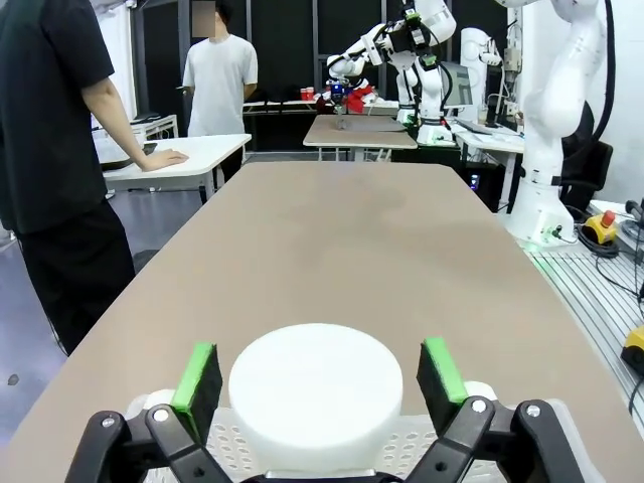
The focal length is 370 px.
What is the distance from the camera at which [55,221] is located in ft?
2.649

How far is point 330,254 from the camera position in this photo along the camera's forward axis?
535 millimetres

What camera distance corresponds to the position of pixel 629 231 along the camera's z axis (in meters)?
0.787

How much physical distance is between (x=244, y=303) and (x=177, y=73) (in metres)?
5.533

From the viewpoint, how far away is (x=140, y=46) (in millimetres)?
4506

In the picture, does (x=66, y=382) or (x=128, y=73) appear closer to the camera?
(x=66, y=382)

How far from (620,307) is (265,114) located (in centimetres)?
481.8

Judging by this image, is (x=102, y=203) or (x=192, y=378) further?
(x=102, y=203)

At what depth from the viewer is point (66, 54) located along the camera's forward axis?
2.149 ft

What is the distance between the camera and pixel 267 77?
4.499 meters

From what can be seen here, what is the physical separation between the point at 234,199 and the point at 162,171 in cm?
43.9

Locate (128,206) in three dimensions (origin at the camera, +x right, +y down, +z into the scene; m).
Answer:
(-2.124, -0.472, 3.616)

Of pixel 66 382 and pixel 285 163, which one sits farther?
pixel 285 163

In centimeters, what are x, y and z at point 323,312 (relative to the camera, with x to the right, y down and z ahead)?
(0.3, 7.1, 40.8)

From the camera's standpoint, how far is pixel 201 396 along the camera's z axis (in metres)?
0.111

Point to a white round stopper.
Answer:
(314, 392)

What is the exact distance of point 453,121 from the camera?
2.363m

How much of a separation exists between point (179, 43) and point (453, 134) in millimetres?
4512
